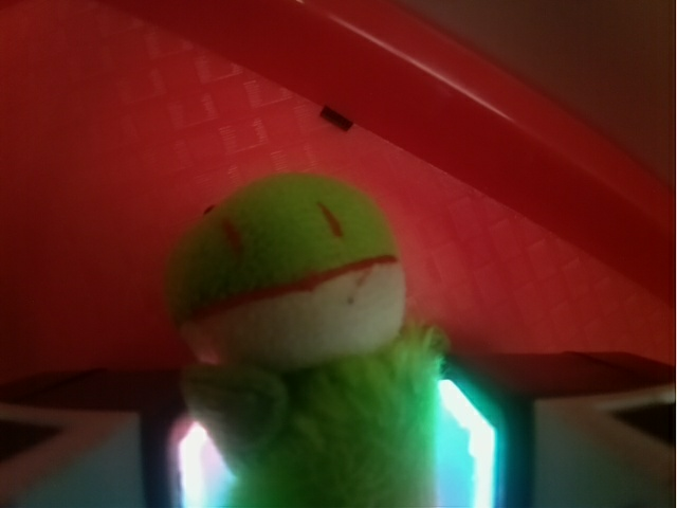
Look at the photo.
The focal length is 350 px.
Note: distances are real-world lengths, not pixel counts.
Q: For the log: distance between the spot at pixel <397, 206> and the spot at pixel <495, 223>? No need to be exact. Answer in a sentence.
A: Measured point to point, the spot at pixel <397, 206> and the spot at pixel <495, 223> are 3cm apart.
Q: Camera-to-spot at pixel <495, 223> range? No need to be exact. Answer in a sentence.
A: The distance from the camera to the spot at pixel <495, 223> is 8cm.
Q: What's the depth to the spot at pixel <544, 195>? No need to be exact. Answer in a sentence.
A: The range from the camera to the spot at pixel <544, 195> is 8cm.
